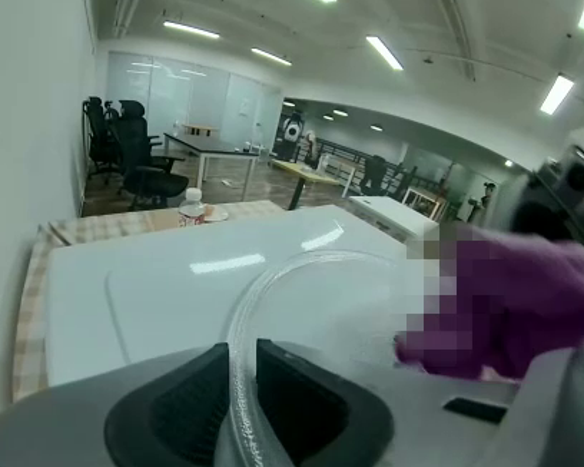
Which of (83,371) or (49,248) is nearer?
(83,371)

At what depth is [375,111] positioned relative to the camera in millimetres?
4751

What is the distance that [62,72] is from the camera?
708 mm

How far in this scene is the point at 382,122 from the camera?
486.4 cm

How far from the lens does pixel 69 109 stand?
1.040m

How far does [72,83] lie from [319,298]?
7.865ft

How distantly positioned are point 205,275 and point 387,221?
5.227 feet

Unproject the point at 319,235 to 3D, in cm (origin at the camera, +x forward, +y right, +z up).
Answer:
(31.7, 4.0, -0.3)

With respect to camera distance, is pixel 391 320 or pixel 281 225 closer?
pixel 391 320

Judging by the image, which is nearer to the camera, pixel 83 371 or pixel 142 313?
pixel 83 371

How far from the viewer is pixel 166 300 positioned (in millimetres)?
136

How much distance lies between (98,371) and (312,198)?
4.229 metres

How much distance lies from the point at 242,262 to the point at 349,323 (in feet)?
0.366

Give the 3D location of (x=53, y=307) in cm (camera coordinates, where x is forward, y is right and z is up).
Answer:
(8.5, -15.5, -5.1)

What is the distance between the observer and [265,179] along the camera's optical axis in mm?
4270

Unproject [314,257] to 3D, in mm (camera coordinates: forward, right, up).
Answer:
(260, 27, -28)

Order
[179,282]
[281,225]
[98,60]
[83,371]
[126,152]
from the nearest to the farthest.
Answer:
[83,371] < [179,282] < [281,225] < [126,152] < [98,60]

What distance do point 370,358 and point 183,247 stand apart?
19.2 cm

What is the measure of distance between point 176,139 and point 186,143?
0.842ft

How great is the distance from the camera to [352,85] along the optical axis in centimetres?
464.9

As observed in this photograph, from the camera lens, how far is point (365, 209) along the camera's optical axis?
167.2cm

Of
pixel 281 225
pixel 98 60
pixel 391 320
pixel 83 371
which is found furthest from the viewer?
pixel 98 60

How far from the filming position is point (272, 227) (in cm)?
29.2
